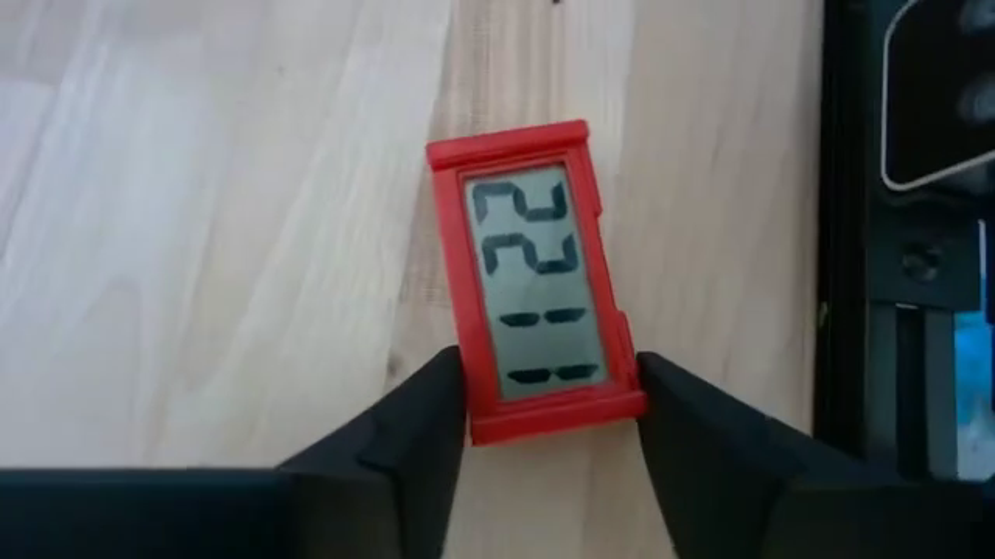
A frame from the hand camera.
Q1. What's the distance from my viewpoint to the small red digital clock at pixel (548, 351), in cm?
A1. 9.5 centimetres.

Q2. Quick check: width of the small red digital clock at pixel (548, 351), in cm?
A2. 3.0 centimetres.

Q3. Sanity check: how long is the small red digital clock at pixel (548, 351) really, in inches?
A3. 2.2 inches.

